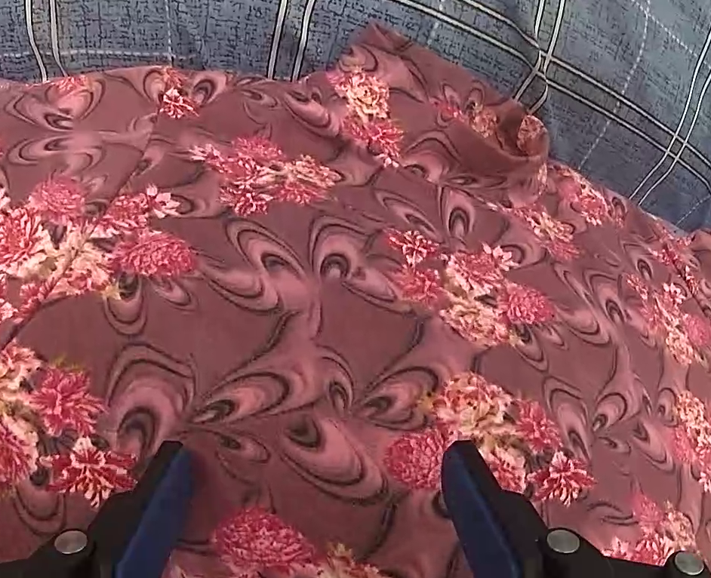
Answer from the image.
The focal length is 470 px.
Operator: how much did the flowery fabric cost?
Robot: i can't tell its price from a photo.
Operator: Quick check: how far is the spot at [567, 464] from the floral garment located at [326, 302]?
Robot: About 10.1 centimetres.
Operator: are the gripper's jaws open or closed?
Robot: they're open, with a wide gap between them.
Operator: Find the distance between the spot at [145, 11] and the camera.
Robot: Maybe 18.8 centimetres.
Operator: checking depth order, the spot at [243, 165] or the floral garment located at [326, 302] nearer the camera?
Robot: The floral garment located at [326, 302] is closer.
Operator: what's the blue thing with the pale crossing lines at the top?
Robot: a plaid piece of fabric
